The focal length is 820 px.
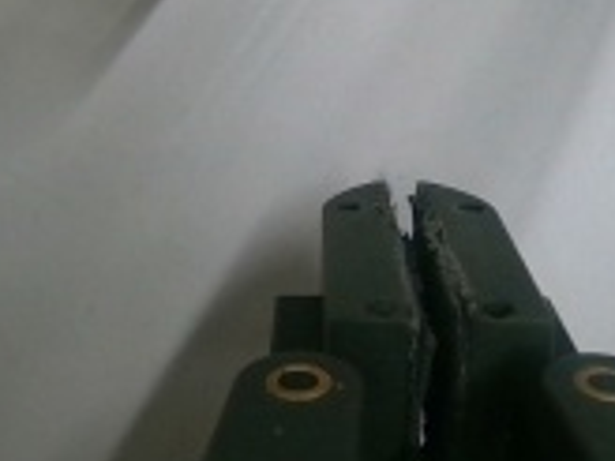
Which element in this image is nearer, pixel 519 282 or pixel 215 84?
pixel 519 282

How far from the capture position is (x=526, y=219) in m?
0.123

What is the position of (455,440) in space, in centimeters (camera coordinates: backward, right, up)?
(-7.7, 1.4, -2.0)

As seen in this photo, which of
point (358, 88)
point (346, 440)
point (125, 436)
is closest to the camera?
point (346, 440)

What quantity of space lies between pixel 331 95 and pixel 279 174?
0.053ft

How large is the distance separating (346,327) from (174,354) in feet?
0.138

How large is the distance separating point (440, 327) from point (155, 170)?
55 millimetres

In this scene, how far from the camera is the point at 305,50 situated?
0.130 meters

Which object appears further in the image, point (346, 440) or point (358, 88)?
point (358, 88)

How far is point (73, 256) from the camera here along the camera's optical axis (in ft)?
0.374

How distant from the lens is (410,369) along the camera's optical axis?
0.077 m

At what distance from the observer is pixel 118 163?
120 millimetres

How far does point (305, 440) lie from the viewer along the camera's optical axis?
63 mm

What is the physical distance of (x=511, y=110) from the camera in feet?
0.426

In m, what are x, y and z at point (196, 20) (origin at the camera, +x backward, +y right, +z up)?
(-0.130, -0.018, 0.034)

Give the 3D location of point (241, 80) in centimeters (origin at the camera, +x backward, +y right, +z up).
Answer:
(-12.7, -1.0, 2.3)

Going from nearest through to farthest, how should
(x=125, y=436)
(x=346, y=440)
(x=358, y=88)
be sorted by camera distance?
(x=346, y=440)
(x=125, y=436)
(x=358, y=88)

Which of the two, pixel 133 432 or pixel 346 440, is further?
pixel 133 432

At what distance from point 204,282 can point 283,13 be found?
0.047 metres

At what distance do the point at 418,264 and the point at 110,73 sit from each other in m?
0.060

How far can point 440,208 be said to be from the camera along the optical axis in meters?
0.095

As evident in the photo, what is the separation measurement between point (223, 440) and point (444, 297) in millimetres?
28

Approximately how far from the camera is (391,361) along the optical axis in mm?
76
